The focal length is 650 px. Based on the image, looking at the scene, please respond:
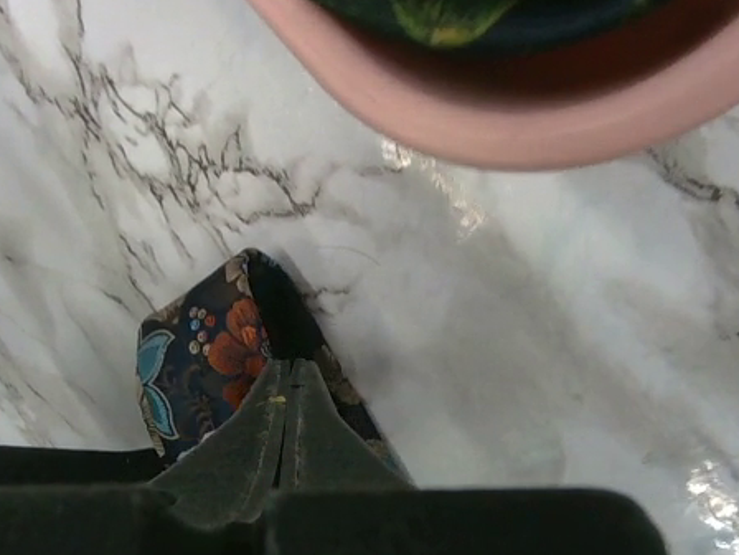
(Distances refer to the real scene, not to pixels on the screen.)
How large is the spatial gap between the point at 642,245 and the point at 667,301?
0.01 m

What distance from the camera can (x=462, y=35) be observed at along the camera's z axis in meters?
0.06

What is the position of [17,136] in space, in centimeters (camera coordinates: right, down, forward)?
(-11.9, -4.8, 21.0)

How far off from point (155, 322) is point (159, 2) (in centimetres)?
8.7

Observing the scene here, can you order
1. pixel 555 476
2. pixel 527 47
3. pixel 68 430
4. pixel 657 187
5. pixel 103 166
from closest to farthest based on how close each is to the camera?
pixel 527 47 → pixel 657 187 → pixel 555 476 → pixel 103 166 → pixel 68 430

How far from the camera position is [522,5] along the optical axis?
0.210 feet

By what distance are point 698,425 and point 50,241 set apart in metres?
0.20

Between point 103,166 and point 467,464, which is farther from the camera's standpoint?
point 103,166

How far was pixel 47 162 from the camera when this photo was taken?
8.15 inches

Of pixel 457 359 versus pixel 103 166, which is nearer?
pixel 457 359

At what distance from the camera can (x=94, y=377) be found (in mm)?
226

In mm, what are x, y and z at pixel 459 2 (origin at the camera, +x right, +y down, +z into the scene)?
(9, -27, 64)

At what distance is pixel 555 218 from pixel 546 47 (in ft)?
0.28

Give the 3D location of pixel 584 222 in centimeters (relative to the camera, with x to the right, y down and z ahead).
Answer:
(4.6, -1.2, 14.4)

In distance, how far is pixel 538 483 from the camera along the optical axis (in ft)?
0.54

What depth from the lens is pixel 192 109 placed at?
0.18m

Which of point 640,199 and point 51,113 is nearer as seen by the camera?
point 640,199

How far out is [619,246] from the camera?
0.14 metres

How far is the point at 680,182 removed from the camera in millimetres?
134

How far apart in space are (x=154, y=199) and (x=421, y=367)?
9.4 centimetres

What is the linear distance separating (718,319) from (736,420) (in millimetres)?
23

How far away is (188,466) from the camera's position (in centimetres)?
8.5

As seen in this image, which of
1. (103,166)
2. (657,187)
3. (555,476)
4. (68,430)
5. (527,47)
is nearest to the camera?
(527,47)
